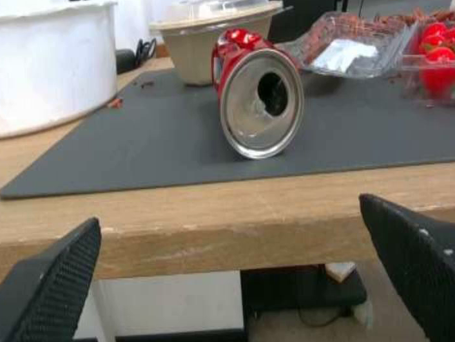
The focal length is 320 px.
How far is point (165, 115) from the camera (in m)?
0.331
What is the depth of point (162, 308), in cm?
106.2
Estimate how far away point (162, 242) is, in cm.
16.6
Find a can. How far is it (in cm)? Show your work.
Position in the image: (257, 79)
Edge pixels: (219, 99), (301, 83)
Size in pixels = sqrt((301 - 219)^2 + (99 - 83)^2) = 84 px
True size: about 5.1 cm
Distance = focal length * true size / size in pixels = 320 * 5.1 / 84 = 19.4 cm
